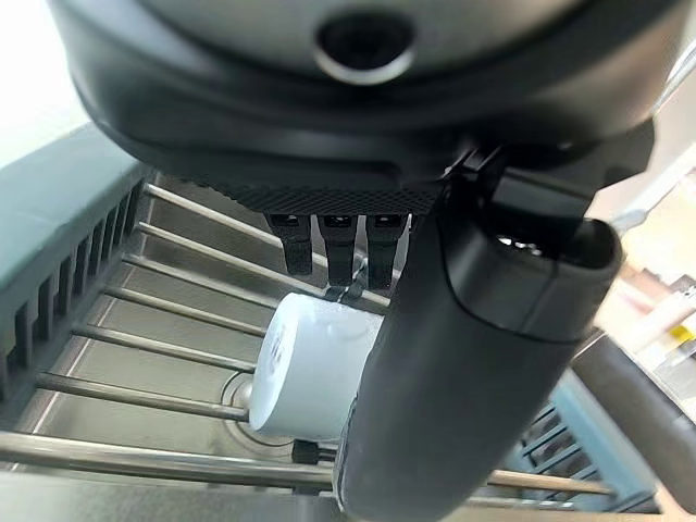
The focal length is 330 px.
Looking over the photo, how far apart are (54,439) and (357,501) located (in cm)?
8.5

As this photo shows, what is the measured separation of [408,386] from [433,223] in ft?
0.107

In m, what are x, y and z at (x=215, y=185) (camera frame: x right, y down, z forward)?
(-0.030, -0.018, 0.066)

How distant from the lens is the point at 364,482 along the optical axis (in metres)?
0.083

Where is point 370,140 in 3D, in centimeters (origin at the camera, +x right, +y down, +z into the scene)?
(0.1, -2.0, 5.0)

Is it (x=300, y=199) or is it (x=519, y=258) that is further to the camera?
(x=300, y=199)

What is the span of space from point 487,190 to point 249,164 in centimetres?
4.0

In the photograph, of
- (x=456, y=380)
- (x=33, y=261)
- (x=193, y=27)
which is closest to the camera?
(x=193, y=27)

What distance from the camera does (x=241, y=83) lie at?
0.044 metres

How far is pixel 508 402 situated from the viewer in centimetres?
6.1

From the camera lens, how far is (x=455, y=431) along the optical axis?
66 millimetres

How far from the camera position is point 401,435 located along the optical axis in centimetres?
7.1

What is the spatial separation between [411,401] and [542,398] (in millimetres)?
24

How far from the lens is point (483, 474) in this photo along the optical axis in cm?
7.4

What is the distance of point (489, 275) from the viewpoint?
51 mm

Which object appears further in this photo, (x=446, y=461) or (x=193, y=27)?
(x=446, y=461)

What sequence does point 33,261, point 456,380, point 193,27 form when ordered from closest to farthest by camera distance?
point 193,27 → point 456,380 → point 33,261

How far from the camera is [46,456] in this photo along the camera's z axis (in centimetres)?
8.5

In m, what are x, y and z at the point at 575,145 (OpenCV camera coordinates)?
(0.034, -0.020, 0.052)

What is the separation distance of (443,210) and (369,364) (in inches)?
1.65

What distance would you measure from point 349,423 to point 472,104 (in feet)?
0.266

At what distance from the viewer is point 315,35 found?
1.59 inches
